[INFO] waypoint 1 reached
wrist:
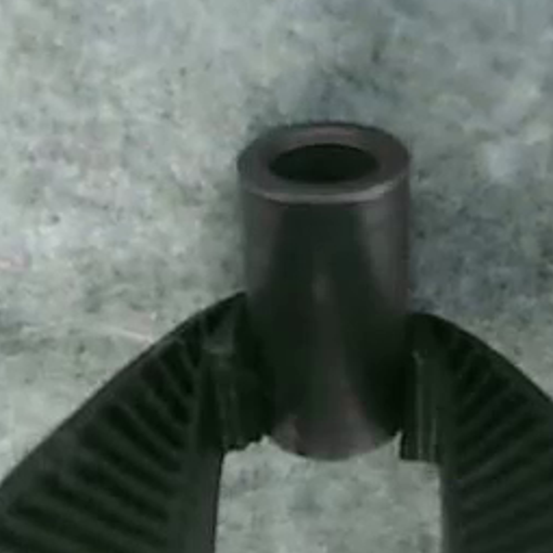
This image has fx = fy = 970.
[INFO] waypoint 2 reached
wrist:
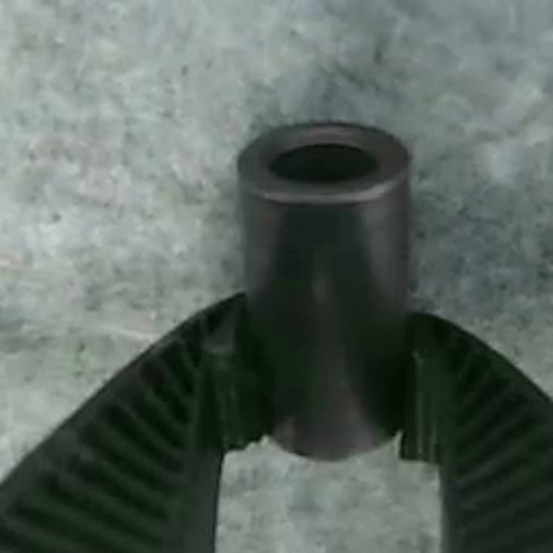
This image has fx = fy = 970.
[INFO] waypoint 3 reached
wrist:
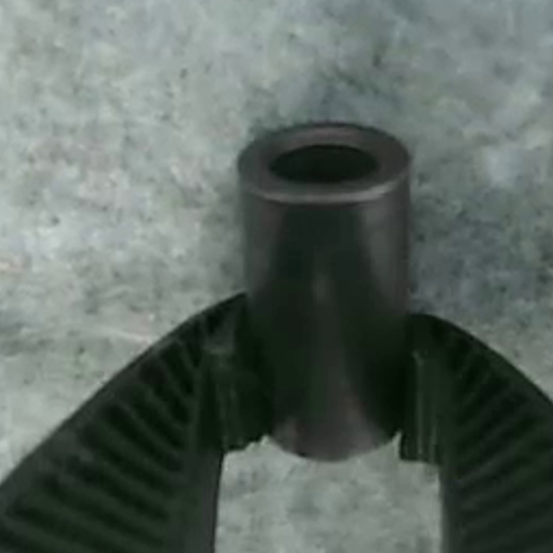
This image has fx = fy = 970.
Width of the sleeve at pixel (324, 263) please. 1.8 centimetres
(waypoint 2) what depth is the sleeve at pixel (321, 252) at 10.3 centimetres
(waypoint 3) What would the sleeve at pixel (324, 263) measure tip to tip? 4.0 centimetres
